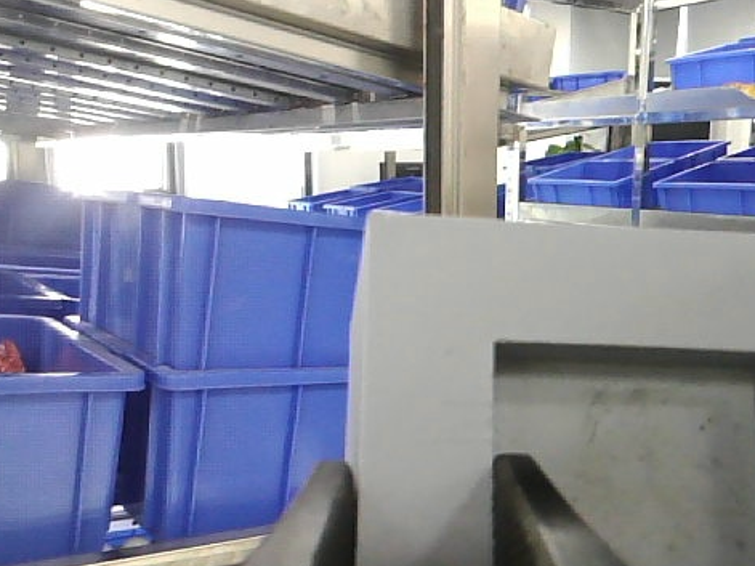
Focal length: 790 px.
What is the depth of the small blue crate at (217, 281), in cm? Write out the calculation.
Physical span ≈ 15.7 cm
Opposite edges: (208, 367), (226, 203)
Apparent span = √((226 − 208)² + (367 − 203)²) = 165 px
Depth = focal length × physical span ÷ apparent span = 790 × 15.7 ÷ 165 = 75.2 cm
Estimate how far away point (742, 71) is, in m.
2.715
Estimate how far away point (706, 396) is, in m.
0.139
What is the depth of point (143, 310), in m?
0.805
